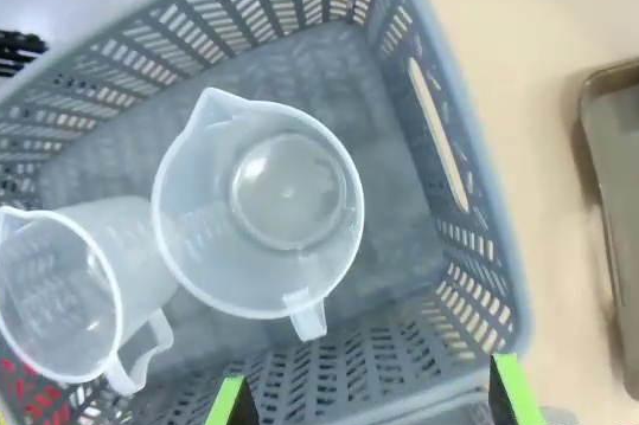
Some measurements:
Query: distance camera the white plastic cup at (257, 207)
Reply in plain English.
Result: The depth of the white plastic cup at (257, 207) is 29.5 cm.
